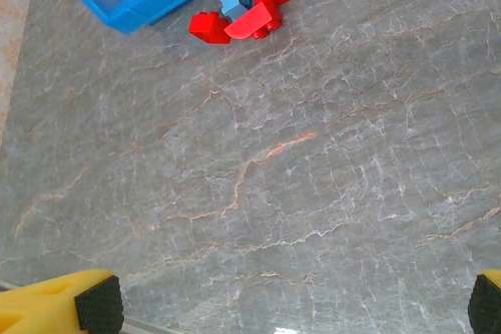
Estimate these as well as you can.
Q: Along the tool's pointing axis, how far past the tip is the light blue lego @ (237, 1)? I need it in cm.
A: around 33.0cm
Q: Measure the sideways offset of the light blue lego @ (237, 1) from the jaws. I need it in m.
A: left 0.055m
